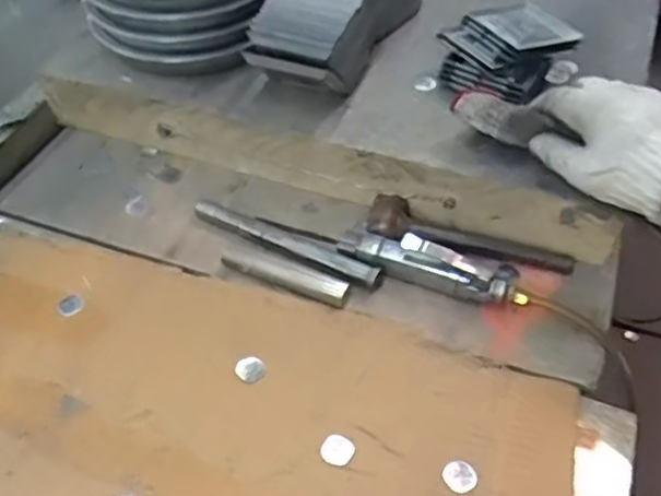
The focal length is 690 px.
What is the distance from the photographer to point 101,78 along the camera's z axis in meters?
0.73

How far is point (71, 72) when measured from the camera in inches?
29.06

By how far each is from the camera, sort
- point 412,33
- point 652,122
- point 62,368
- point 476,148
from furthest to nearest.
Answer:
point 412,33, point 476,148, point 62,368, point 652,122

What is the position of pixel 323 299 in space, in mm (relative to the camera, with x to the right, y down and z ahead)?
(-6, 45, 602)

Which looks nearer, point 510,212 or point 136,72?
point 510,212

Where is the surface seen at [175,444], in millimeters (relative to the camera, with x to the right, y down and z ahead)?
(-118, 149, 522)

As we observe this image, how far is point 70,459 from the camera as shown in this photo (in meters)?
0.52

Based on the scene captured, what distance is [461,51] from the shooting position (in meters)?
0.69

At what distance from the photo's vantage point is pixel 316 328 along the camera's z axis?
58.6 centimetres

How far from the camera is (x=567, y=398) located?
21.16 inches

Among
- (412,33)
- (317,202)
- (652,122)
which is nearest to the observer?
(652,122)

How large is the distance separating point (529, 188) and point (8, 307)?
47.0 centimetres

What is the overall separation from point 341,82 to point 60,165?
0.33 metres

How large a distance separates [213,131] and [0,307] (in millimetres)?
262

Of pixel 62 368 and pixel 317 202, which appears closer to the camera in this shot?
pixel 62 368

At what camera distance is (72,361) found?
0.57 m

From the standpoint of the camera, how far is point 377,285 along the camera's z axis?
623 millimetres

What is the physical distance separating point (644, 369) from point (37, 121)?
1150 millimetres

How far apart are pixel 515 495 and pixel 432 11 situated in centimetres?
55.9

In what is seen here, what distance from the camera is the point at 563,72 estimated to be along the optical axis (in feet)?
2.34

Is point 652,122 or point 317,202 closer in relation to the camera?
point 652,122

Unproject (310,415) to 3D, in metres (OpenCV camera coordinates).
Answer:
(-0.015, 0.130, 0.535)

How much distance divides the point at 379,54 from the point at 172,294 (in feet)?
1.16
